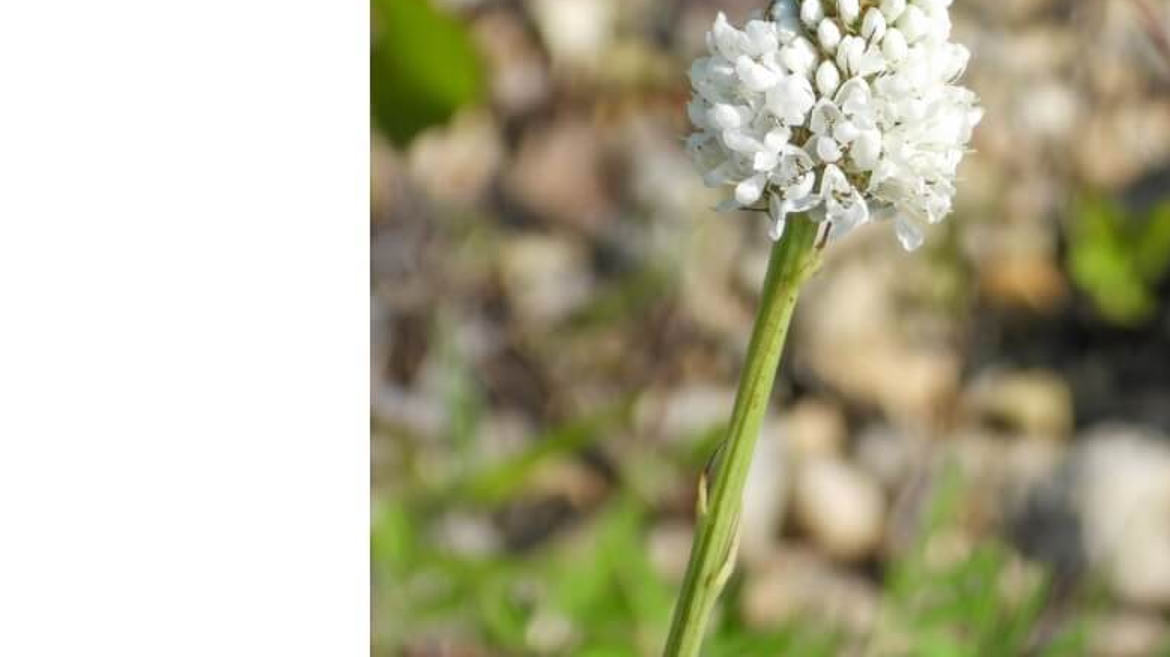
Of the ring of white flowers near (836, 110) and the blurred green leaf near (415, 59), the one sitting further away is the blurred green leaf.
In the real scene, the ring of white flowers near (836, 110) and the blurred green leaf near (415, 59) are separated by 0.06 m, point to point.
